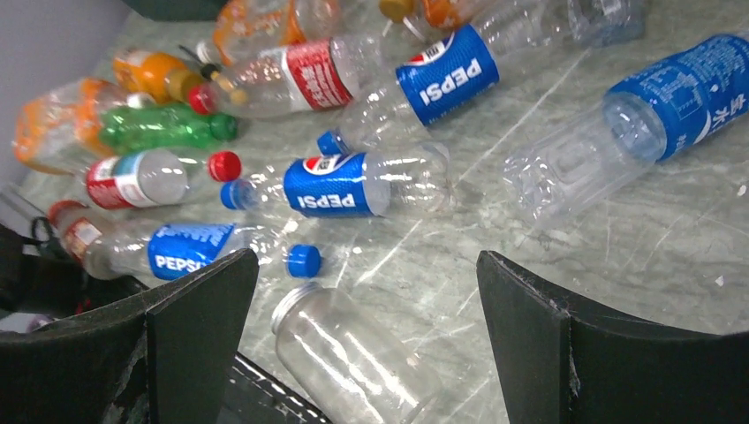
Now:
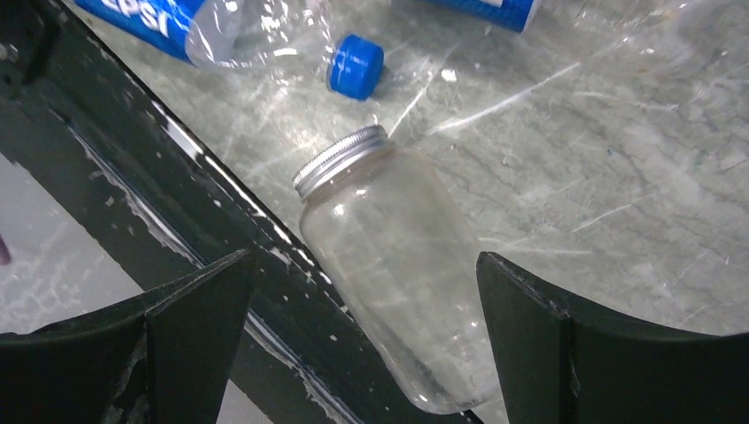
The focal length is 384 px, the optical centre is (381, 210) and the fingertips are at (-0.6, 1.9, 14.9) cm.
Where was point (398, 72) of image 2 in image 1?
[330, 258]
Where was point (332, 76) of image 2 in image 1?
[289, 268]
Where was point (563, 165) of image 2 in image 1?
[434, 276]
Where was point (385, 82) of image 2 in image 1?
[324, 266]
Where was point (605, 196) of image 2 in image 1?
[465, 285]
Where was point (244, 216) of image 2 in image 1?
[250, 385]
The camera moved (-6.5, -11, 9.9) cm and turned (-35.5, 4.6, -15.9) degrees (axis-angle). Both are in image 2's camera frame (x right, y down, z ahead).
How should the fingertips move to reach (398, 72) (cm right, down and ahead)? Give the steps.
Match in image 1: (330, 258)
Lens distortion: small
Without the rotation = (330, 258) rotated by (35.5, -4.6, 15.9) degrees = (312, -20)
Disparity in y = -20 - 72 = -92 px
Pixels from centre = -20 - 210 = -230 px
Depth = (focal length · move down - pixels from centre · move ahead) / disparity = (384 · (-11) - (-230) · 9.9) / (-92) = (-4224 - (-2277)) / (-92) = -1947 / (-92) = 21.2 cm
Right of the camera = (x - centre x) · depth / focal length = (398 - 381) · 21.2 / 384 = 0.9 cm
Down from the camera = (y - centre y) · depth / focal length = (72 - 210) · 21.2 / 384 = -7.6 cm
Offset = (right, down, depth) - fingertips = (0.9, -7.6, 21.2) - (-0.6, 1.9, 14.9) = (1.5, -9.5, 6.3) cm
Between the fingers? no
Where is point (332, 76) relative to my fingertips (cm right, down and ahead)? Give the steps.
Match in image 1: (289, 268)
Lens distortion: small
Without the rotation = (289, 268) rotated by (35.5, -4.6, 15.9) degrees = (263, -23)
Disparity in y = -23 - 76 = -99 px
Pixels from centre = -23 - 210 = -233 px
Depth = (focal length · move down - pixels from centre · move ahead) / disparity = (384 · (-11) - (-233) · 9.9) / (-99) = (-4224 - (-2306.7)) / (-99) = -1917.3 / (-99) = 19.4 cm
Right of the camera = (x - centre x) · depth / focal length = (332 - 381) · 19.4 / 384 = -2.5 cm
Down from the camera = (y - centre y) · depth / focal length = (76 - 210) · 19.4 / 384 = -6.8 cm
Offset = (right, down, depth) - fingertips = (-2.5, -6.8, 19.4) - (-0.6, 1.9, 14.9) = (-1.9, -8.7, 4.5) cm
Between the fingers? no
